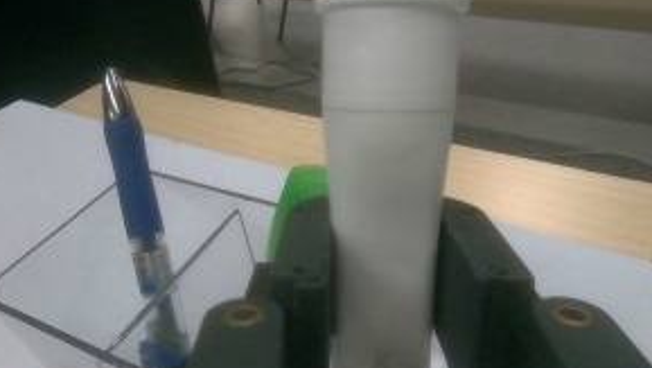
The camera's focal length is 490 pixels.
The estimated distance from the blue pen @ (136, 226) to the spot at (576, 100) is 185.7 cm.
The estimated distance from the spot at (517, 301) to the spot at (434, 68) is 3.8 cm.
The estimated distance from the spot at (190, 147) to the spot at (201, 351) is 32.7 cm.
